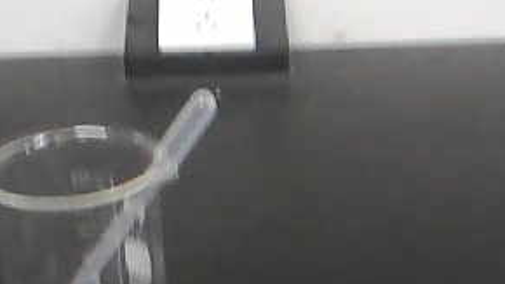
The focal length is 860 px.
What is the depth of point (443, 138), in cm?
64.4
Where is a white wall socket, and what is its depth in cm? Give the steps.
Location: (204, 7)
Opposite edges: (158, 14), (250, 12)
Size in the image = √((250 − 158)² + (14 − 12)²) = 92 px
Actual size ≈ 8.5 cm
Distance = focal length × actual size / size in the image = 860 × 8.5 / 92 = 79.5 cm
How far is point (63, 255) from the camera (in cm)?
34.6
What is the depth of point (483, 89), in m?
0.741
